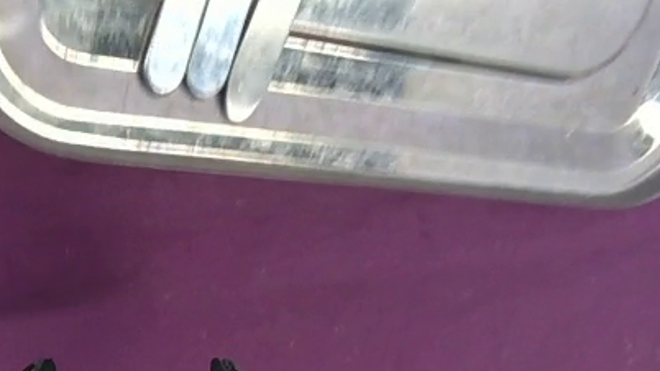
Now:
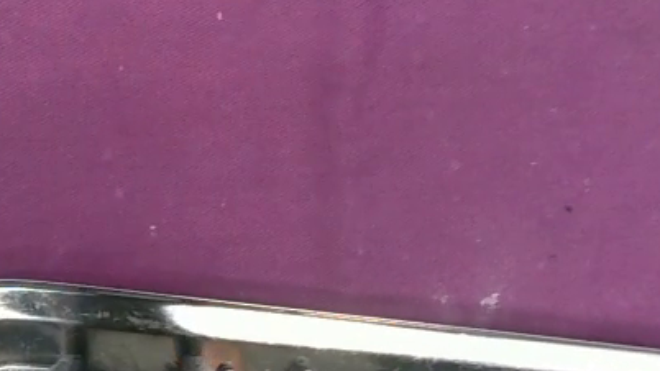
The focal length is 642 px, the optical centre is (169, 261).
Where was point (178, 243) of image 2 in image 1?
out of view
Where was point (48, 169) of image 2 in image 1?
out of view
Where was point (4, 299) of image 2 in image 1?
out of view
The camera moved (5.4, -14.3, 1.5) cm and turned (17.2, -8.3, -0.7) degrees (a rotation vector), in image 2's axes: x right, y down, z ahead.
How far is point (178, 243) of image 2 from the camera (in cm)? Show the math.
Same point in image 1: out of view, so can't triangulate
Depth ≈ 15.1 cm
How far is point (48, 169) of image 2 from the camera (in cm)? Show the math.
Same point in image 1: out of view, so can't triangulate
Depth ≈ 14.7 cm
